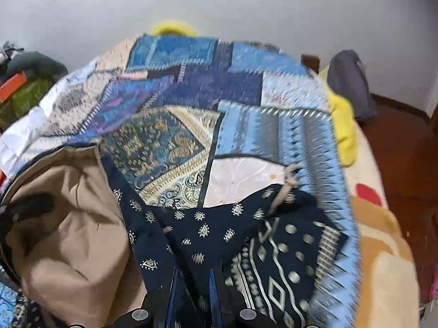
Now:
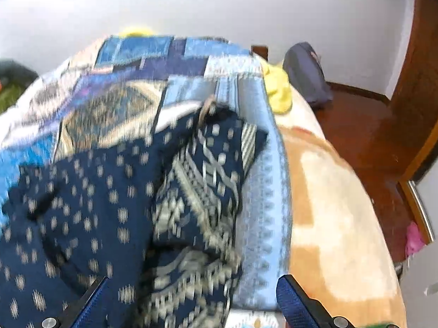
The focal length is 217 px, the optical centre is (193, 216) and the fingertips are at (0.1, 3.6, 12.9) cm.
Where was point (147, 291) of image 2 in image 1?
out of view
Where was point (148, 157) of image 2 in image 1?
[202, 261]
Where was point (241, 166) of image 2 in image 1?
[312, 285]
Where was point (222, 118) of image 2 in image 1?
[297, 205]
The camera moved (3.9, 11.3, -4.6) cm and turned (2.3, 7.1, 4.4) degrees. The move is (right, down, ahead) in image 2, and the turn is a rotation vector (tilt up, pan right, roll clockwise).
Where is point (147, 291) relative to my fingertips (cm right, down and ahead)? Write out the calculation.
In image 1: out of view, so can't triangulate
Estimated depth ~ 16.8 cm
Right of the camera ~ -3.9 cm
Down from the camera ~ 6.2 cm
Offset = (right, down, depth) - fingertips = (-3.9, 6.2, 16.8) - (0.1, 3.6, 12.9) = (-4.0, 2.6, 3.9) cm
Is that point where the fingertips would close? no
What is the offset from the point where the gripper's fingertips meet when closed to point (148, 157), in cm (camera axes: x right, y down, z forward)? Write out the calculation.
In image 1: (202, 261)
Lens distortion: small
Corrected for the turn = (202, 261) rotated by (-2.3, -7.1, -4.4) degrees = (179, 270)
Disparity in y = 270 - 157 = 113 px
Pixels from centre = 270 - 216 = 54 px
Depth = (focal length * move down - pixels from centre * move ahead) / disparity = (217 * 11.3 - 54 * (-4.6)) / 113 = (2452.1 - (-248.4)) / 113 = 2700.5 / 113 = 23.9 cm
Right of the camera ~ -5.3 cm
Down from the camera ~ -6.8 cm
Offset = (right, down, depth) - fingertips = (-5.3, -6.8, 23.9) - (0.1, 3.6, 12.9) = (-5.4, -10.4, 11.0) cm
Is that point where the fingertips would close? no
